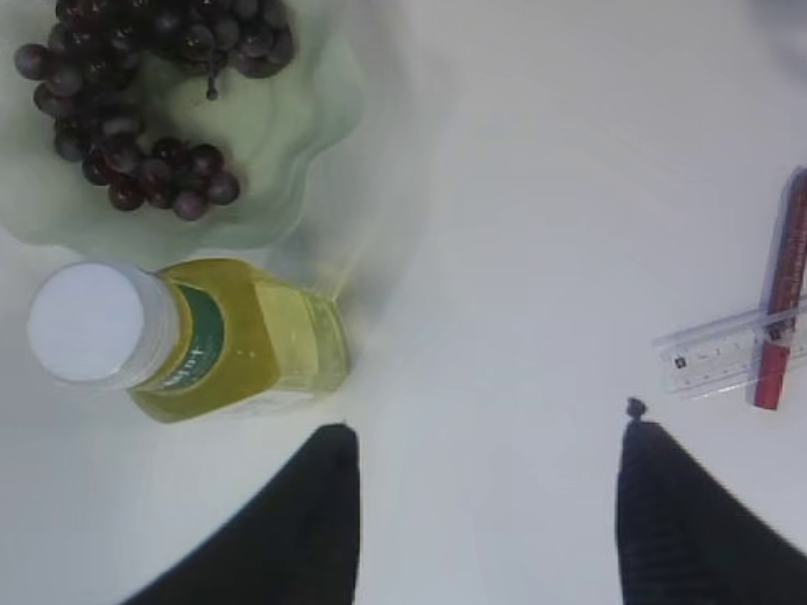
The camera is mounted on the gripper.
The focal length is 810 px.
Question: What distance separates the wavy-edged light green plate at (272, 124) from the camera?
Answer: 0.471 m from the camera.

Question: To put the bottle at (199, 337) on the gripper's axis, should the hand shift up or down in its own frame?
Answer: In the end effector's frame, pointing straight at the bottle at (199, 337) requires the gripper to move down.

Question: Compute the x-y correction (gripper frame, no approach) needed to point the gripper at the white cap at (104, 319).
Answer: To center the white cap at (104, 319) on the tool axis, the gripper moves 0.117 m to the left and 0.032 m down.

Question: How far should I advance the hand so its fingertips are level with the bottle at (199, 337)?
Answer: Roughly 0.157 m ahead of the tips.

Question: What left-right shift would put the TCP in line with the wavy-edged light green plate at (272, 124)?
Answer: 0.122 m to the left, roughly.

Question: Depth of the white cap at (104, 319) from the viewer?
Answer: The white cap at (104, 319) sits about 0.251 m away.

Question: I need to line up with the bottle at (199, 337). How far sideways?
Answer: 0.100 m to the left, roughly.

